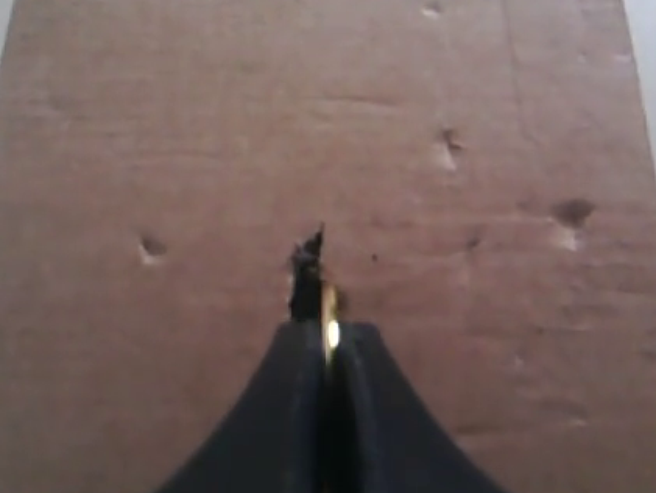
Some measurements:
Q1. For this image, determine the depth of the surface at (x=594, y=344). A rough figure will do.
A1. About 14 cm.

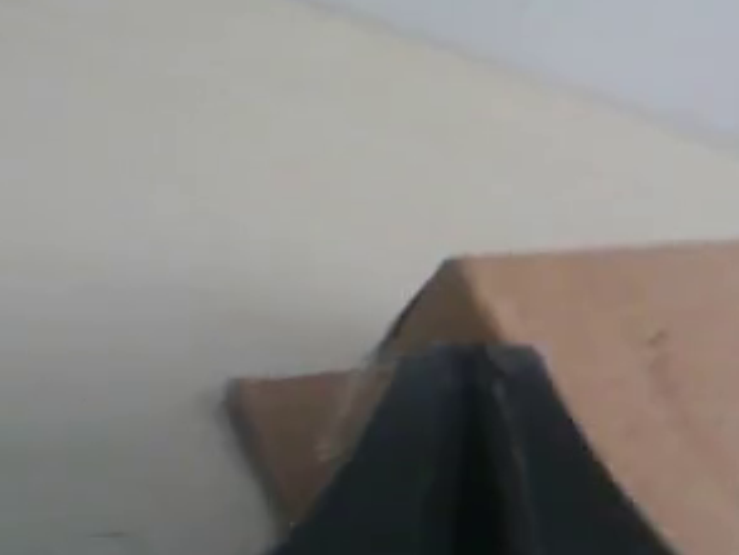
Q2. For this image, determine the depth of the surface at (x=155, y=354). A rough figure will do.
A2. About 42 cm.

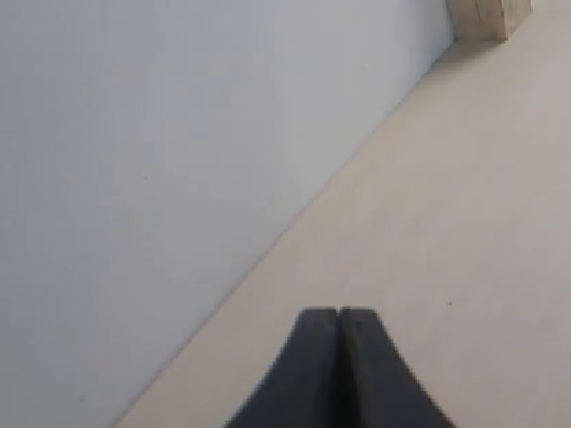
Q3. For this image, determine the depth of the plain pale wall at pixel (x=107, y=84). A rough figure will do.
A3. About 55 cm.

